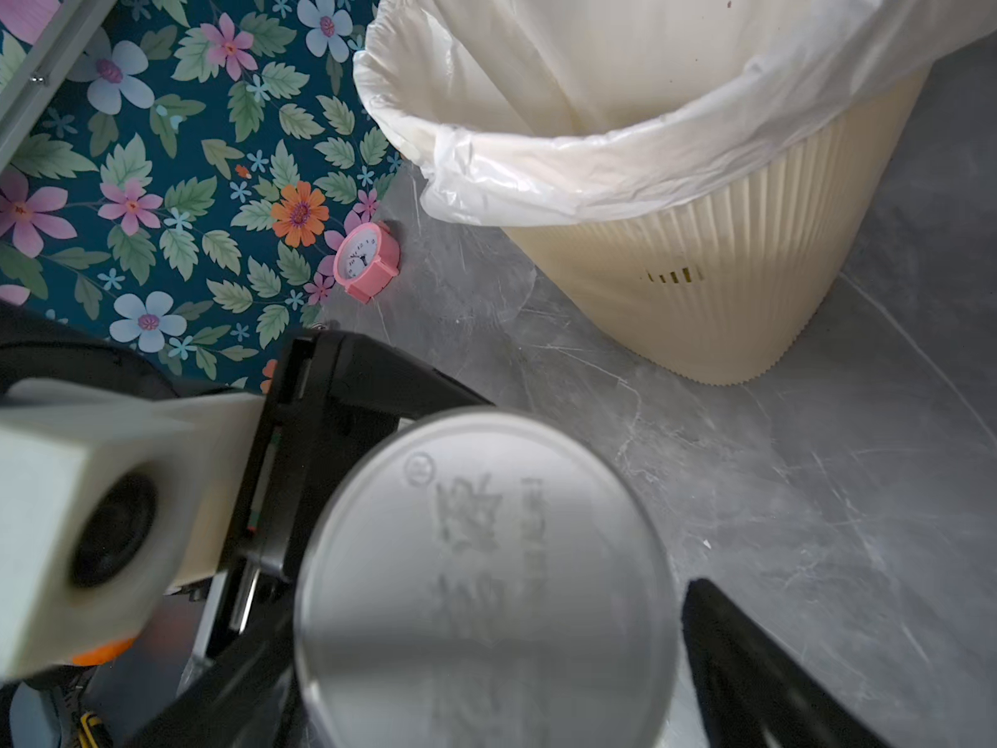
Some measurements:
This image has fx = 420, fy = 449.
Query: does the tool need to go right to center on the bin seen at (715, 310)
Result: yes
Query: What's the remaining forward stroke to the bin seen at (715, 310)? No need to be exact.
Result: 15 centimetres
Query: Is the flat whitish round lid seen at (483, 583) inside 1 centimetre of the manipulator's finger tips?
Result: no
